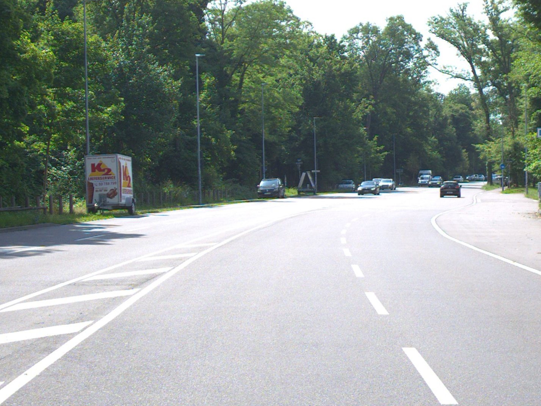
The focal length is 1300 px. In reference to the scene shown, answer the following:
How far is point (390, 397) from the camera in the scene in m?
9.23

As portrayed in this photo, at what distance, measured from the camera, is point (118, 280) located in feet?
63.6

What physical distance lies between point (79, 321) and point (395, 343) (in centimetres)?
366

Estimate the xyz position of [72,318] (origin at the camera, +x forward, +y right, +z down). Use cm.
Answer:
(1430, -218, 126)

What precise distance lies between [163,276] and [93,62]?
43026 mm

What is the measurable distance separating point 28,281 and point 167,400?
34.4ft

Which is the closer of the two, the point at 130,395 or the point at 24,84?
the point at 130,395

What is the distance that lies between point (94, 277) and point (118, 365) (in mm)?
9659

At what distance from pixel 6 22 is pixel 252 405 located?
3272 cm

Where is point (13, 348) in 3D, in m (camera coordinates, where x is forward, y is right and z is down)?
(11.70, -2.30, 1.30)

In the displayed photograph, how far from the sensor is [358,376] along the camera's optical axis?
1036 cm

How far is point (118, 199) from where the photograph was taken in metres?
52.6

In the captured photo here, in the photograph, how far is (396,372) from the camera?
10.5m

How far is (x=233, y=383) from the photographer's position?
9716 mm

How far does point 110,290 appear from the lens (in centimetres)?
1779

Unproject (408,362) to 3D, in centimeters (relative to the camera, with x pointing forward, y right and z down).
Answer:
(1091, 116, 133)

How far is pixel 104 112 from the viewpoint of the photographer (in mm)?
63375

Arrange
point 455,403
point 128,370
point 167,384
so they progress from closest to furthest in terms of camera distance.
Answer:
1. point 455,403
2. point 167,384
3. point 128,370

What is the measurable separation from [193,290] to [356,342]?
5668 mm

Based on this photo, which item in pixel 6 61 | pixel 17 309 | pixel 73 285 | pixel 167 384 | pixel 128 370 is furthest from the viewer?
pixel 6 61

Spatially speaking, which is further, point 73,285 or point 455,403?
point 73,285

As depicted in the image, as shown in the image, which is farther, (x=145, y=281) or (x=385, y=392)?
(x=145, y=281)

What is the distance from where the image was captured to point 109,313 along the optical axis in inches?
585
